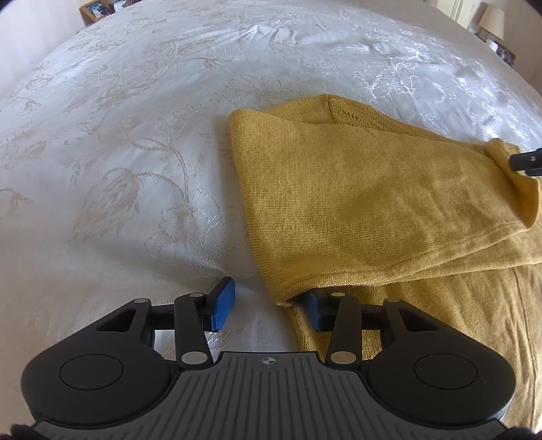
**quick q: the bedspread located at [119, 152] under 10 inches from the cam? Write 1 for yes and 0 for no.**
1

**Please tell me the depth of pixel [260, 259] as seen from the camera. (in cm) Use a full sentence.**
Pixel [260, 259] appears at a camera distance of 13.6 centimeters.

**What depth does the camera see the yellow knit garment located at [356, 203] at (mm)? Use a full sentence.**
The depth of the yellow knit garment located at [356, 203] is 157 millimeters.

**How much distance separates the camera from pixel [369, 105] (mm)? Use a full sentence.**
Pixel [369, 105] lies at roughly 214 millimeters from the camera.

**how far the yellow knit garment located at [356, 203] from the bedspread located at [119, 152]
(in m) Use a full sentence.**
The straight-line distance between the yellow knit garment located at [356, 203] and the bedspread located at [119, 152] is 0.182 meters.

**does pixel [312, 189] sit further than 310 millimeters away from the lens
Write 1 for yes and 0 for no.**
0

